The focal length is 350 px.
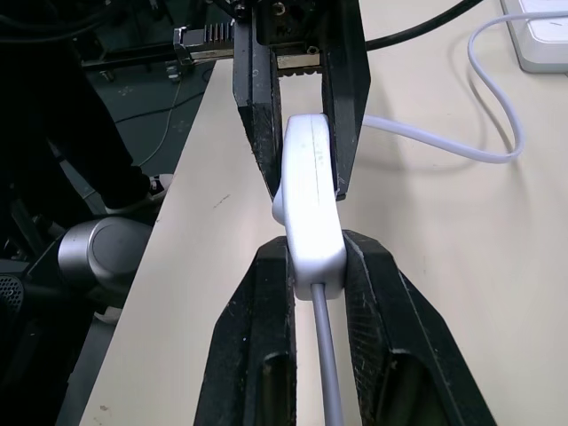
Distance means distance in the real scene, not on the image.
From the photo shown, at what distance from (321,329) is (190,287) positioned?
0.466 feet

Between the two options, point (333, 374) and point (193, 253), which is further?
point (193, 253)

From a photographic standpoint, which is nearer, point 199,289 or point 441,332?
point 441,332

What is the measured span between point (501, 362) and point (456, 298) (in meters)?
0.034

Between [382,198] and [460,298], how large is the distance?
0.074 meters

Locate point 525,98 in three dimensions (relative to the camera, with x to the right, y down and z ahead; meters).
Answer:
(0.186, -0.087, 0.262)

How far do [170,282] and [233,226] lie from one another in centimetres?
5.1

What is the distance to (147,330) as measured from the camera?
0.632ft

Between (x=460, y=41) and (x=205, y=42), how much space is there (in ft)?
0.893

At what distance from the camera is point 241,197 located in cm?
23.9

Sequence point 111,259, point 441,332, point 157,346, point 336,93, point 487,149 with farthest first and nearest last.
1. point 111,259
2. point 487,149
3. point 157,346
4. point 336,93
5. point 441,332

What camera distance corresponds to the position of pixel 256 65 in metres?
0.124

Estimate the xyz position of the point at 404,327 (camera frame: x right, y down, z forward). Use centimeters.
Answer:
(2.2, 2.0, 6.2)

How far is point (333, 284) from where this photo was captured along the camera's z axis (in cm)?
8.5

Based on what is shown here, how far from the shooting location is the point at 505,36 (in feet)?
1.012

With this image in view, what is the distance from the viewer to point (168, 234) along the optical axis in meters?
0.229

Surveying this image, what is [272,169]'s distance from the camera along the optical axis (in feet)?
0.374

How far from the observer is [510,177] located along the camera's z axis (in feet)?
0.724

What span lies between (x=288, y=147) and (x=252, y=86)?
0.106ft

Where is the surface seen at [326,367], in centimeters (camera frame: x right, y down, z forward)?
(1.0, 3.3, 7.4)

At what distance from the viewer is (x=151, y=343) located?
0.616ft

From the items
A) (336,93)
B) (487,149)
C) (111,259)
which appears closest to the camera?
(336,93)

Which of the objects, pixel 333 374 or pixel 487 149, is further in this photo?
pixel 487 149
